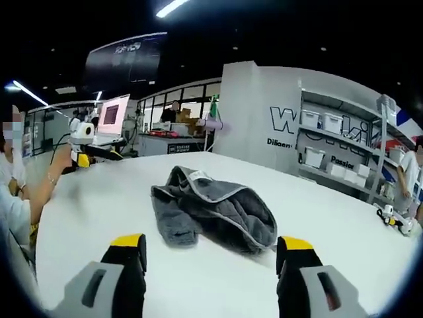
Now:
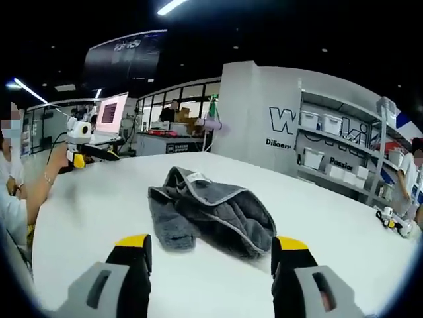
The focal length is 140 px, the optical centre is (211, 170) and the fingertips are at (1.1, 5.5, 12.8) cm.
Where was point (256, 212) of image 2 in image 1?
[257, 209]
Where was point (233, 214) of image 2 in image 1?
[234, 211]
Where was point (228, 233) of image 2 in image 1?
[230, 229]
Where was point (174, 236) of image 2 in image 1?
[178, 233]
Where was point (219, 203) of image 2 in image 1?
[220, 200]
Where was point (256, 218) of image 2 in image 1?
[257, 215]
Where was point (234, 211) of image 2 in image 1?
[235, 207]
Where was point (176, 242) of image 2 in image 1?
[179, 238]
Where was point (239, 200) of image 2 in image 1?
[240, 197]
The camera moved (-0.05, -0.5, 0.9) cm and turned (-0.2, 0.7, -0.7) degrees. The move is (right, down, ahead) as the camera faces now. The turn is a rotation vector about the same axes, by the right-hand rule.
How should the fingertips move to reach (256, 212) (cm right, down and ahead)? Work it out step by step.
Match in image 1: (257, 209)
Lens distortion: small
With the camera's turn undone = (257, 209) rotated by (0.2, -0.7, 0.7) degrees = (255, 209)
Disparity in y = 209 − 212 = -3 px, too small to triangulate
Depth by eye ≈ 30.8 cm
Right of the camera ≈ 10.6 cm
Down from the camera ≈ 10.0 cm
Offset = (right, down, depth) − fingertips = (10.6, 10.0, 30.8) − (1.1, 5.5, 12.8) = (9.5, 4.5, 18.0) cm
Would closing now pinch that exact spot? no
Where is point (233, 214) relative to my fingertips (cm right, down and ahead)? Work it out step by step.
Match in image 1: (234, 211)
Lens distortion: small
With the camera's turn undone = (234, 211) rotated by (0.2, -0.7, 0.7) degrees = (232, 211)
Disparity in y = 211 − 214 = -3 px, too small to triangulate
Depth by eye ≈ 25.0 cm
Right of the camera ≈ 4.0 cm
Down from the camera ≈ 8.2 cm
Offset = (right, down, depth) − fingertips = (4.0, 8.2, 25.0) − (1.1, 5.5, 12.8) = (2.9, 2.7, 12.2) cm
Would closing now pinch that exact spot? no
